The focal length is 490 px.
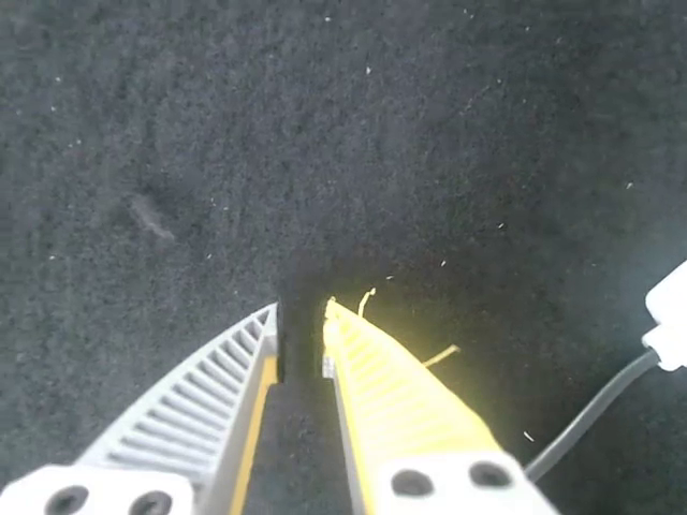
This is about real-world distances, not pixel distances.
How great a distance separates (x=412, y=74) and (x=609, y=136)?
60 millimetres

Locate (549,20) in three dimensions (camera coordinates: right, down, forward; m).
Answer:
(0.063, -0.066, 0.141)

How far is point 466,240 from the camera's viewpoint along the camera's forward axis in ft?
0.463

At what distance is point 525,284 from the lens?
0.142 meters

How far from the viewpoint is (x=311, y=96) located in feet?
0.450

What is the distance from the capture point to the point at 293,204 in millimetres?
138

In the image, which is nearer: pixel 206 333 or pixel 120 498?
pixel 120 498

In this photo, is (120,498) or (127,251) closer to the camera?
(120,498)

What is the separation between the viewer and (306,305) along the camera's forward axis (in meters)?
0.138

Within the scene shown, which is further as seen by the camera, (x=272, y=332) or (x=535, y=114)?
(x=535, y=114)

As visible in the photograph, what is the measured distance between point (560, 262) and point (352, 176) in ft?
0.215

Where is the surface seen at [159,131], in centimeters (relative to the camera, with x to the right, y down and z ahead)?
(-4.7, -3.3, 13.5)

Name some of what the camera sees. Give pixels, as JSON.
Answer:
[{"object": "cable", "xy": [670, 323]}]

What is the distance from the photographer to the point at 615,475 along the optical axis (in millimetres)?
144

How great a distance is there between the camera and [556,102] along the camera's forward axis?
14.2 cm

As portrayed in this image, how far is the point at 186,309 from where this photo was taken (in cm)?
13.6

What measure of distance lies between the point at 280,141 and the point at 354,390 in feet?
0.243

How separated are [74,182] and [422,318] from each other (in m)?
0.104
